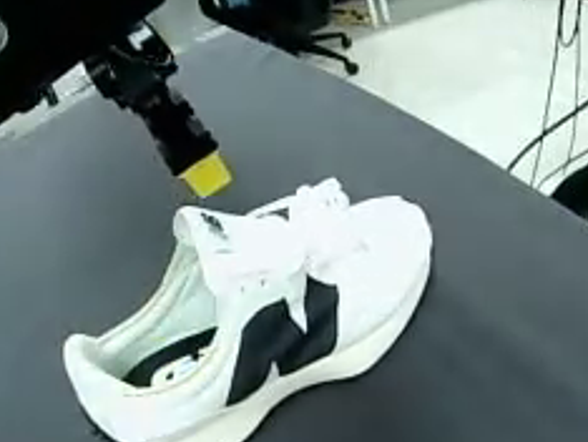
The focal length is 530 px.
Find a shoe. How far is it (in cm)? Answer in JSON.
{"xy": [285, 300], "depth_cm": 33.7}
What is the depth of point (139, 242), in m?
0.576
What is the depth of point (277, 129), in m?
0.667
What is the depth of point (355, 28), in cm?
294.9
